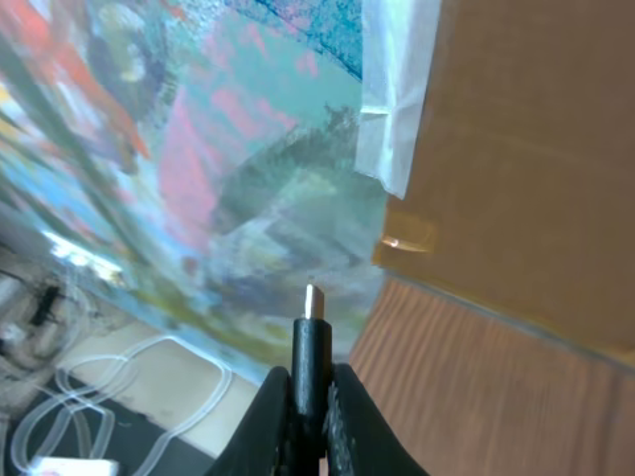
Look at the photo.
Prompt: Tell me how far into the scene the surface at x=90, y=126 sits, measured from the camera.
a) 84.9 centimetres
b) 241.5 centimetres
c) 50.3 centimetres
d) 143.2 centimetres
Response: c

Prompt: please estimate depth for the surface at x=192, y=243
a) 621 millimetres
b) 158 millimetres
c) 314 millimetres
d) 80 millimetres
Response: a

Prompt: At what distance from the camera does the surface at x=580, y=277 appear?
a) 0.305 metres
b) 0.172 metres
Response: a

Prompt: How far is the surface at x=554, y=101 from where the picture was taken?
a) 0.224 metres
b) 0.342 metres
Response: a

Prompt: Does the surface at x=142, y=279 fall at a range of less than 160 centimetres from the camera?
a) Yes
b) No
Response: a

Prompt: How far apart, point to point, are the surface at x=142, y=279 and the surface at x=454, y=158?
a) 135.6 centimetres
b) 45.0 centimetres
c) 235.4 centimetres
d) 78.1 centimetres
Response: d

